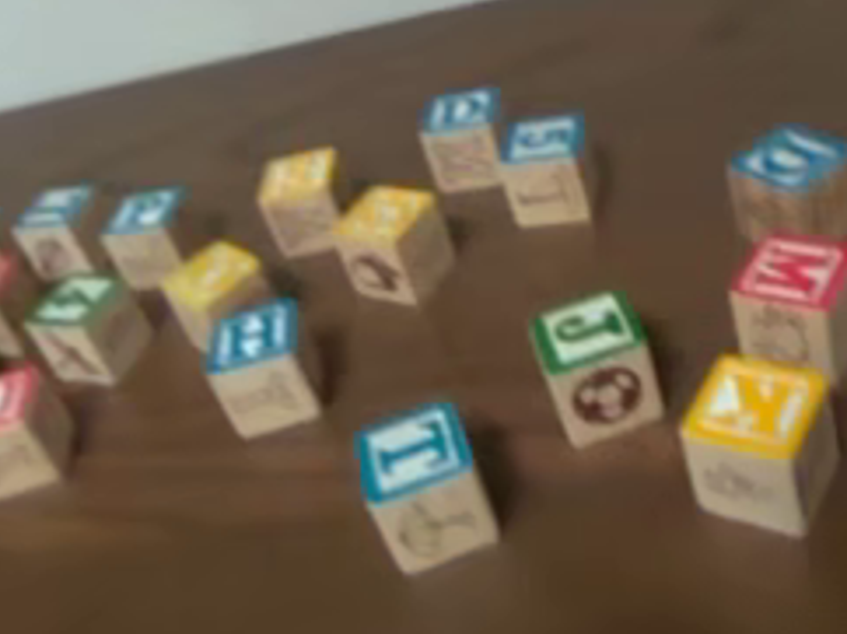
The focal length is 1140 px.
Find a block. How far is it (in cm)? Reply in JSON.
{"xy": [421, 492], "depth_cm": 30.6}
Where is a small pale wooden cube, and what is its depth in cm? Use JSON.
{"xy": [8, 436], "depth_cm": 38.4}
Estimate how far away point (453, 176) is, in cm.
47.2
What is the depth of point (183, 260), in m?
0.473
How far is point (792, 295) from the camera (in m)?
0.324
